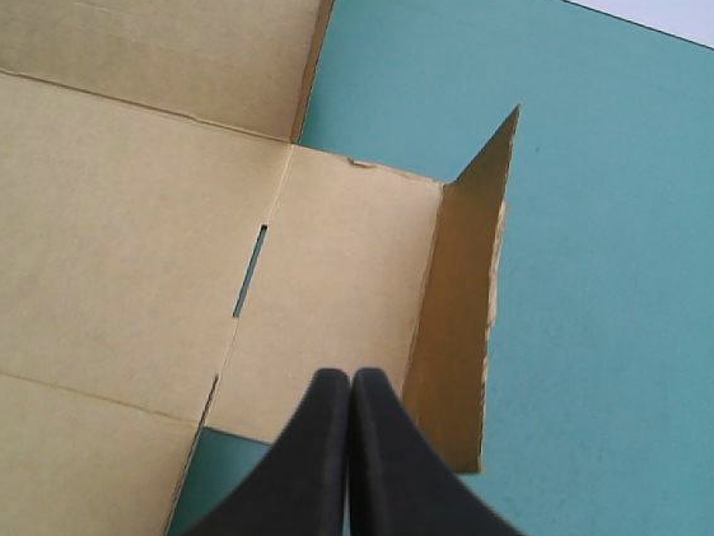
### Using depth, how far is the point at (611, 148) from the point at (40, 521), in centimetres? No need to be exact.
41 cm

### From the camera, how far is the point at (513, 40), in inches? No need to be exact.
That's 18 in.

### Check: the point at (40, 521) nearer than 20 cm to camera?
no

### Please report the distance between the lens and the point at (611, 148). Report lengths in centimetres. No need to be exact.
Roughly 44 cm from the viewpoint.

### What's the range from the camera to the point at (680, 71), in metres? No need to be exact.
Somewhere near 0.47 m.

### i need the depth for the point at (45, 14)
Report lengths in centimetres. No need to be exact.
Approximately 37 cm.

